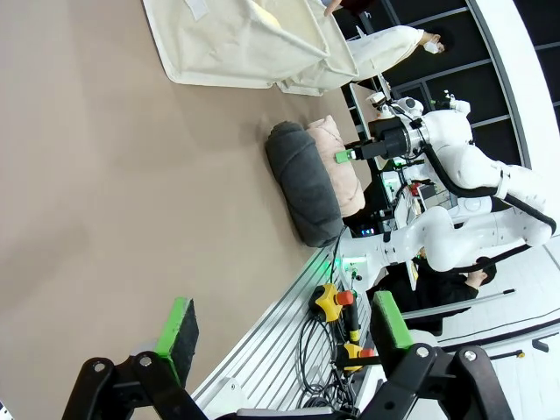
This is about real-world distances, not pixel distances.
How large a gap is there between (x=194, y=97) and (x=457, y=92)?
14.180ft

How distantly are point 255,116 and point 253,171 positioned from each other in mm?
106

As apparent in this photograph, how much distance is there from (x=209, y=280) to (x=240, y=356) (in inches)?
11.04

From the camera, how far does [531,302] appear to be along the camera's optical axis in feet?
8.80

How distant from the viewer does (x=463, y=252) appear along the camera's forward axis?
80.7 centimetres

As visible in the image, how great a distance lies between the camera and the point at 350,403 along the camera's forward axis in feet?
2.62

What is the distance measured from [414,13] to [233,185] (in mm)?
4344

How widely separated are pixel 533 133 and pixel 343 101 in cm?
374.5

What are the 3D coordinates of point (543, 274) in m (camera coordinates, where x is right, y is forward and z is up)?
(3.316, 2.948, -0.800)

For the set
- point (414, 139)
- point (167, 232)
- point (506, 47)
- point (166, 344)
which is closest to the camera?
point (166, 344)

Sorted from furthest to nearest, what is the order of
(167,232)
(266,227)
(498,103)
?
(498,103) > (266,227) > (167,232)

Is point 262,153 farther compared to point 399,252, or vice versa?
point 399,252

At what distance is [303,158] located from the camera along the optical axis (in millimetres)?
483

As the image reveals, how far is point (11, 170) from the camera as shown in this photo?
0.17 meters

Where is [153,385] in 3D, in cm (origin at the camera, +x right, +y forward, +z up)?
(-3.7, 7.9, -5.2)

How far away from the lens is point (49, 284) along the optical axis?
0.608 feet

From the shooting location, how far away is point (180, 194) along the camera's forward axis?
1.080 ft

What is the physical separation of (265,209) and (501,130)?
444.3 centimetres

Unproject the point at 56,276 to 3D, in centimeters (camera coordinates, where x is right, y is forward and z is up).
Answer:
(-16.6, 19.2, -4.9)

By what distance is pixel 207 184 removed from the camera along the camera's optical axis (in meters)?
0.37

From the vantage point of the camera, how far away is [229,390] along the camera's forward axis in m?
0.47

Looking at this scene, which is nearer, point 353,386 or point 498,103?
point 353,386

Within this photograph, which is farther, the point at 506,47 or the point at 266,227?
the point at 506,47
